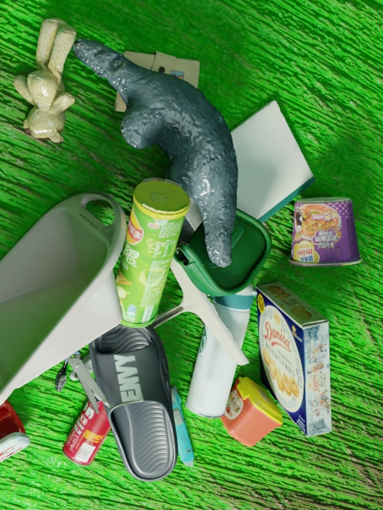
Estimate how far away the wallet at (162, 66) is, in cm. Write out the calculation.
Edge pixels: (115, 110), (199, 62)
True span across the line of sight ≈ 13.6 cm
Apparent span = √((199 − 115)² + (110 − 62)²) = 97 px
Focal length ≈ 650 px
Distance = focal length × true span / apparent span = 650 × 13.6 / 97 = 91.1 cm
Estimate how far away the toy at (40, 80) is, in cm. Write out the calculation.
Edge pixels: (45, 19), (42, 139)
True span across the line of sight ≈ 15.6 cm
Apparent span = √((45 − 42)² + (139 − 19)²) = 120 px
Distance = focal length × true span / apparent span = 650 × 15.6 / 120 = 84.5 cm
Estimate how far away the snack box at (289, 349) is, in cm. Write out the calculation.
Edge pixels: (300, 298), (304, 433)
True span across the line of sight ≈ 20.9 cm
Apparent span = √((304 − 300)² + (433 − 298)²) = 135 px
Distance = focal length × true span / apparent span = 650 × 20.9 / 135 = 100.6 cm
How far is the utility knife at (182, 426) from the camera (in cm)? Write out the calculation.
Edge pixels: (172, 386), (188, 466)
True span across the line of sight ≈ 13.6 cm
Apparent span = √((188 − 172)² + (466 − 386)²) = 82 px
Distance = focal length × true span / apparent span = 650 × 13.6 / 82 = 107.8 cm
